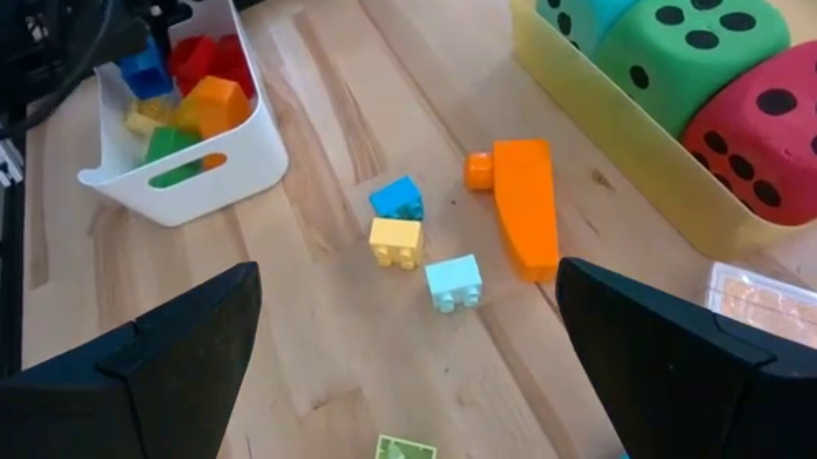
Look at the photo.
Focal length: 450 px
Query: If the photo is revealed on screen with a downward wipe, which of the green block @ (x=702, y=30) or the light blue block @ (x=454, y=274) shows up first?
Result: The green block.
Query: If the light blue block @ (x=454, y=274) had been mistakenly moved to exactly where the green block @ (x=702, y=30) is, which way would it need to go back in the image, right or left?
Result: Left.
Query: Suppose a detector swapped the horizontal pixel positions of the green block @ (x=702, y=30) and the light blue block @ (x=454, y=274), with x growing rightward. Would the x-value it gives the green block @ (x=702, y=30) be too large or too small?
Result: Too small.
